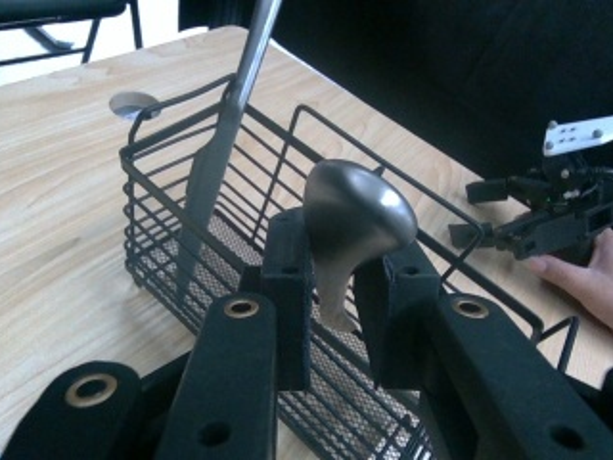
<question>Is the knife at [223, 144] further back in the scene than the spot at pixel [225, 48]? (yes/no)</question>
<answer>No</answer>
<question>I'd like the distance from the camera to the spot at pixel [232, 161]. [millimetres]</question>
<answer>400</answer>
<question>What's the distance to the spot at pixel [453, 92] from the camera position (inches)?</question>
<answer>48.5</answer>
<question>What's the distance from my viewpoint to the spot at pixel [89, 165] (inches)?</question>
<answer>13.6</answer>
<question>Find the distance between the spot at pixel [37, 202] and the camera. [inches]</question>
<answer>12.1</answer>
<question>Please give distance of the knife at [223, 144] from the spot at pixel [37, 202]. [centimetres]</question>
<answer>17.8</answer>
